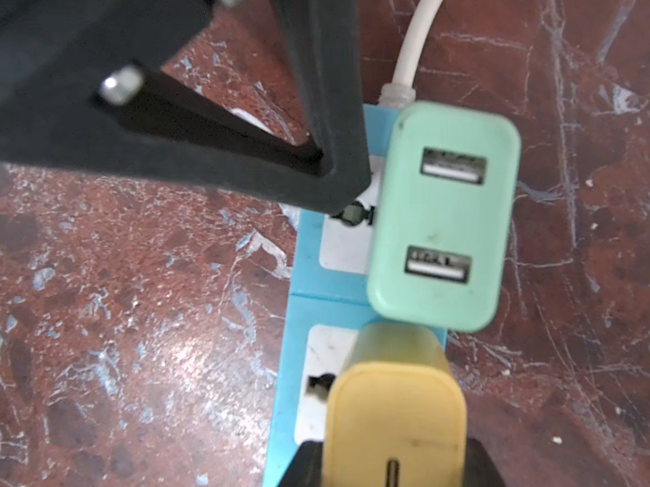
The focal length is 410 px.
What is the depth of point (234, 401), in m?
0.151
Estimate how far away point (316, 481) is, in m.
0.083
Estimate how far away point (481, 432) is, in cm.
15.4
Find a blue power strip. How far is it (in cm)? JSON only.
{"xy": [328, 306], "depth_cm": 12.4}
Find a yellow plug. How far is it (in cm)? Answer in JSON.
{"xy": [393, 451], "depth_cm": 8.0}
